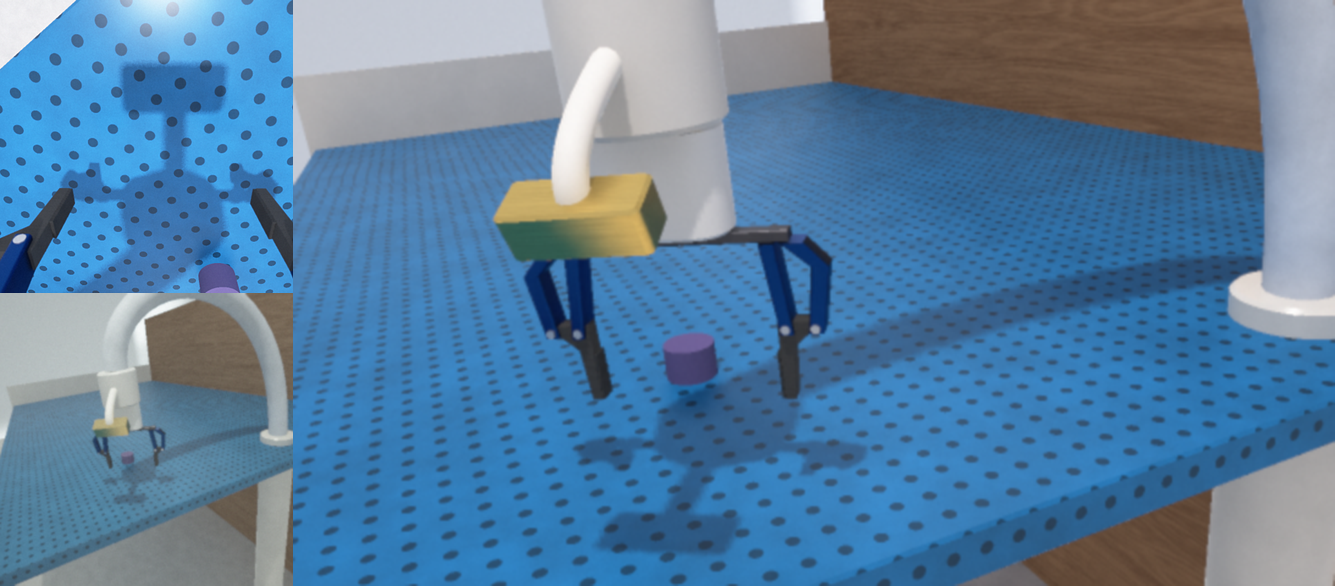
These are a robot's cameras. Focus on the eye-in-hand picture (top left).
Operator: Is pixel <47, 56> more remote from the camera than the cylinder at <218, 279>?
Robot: nope
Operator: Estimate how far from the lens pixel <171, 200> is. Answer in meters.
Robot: Its depth is about 0.199m.
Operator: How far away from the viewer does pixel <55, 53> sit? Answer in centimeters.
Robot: I'd say 15.6cm.
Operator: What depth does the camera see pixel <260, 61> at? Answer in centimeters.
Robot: Close to 14.7cm.
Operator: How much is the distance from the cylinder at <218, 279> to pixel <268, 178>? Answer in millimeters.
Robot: I get 103mm.
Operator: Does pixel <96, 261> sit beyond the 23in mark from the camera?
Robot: nope
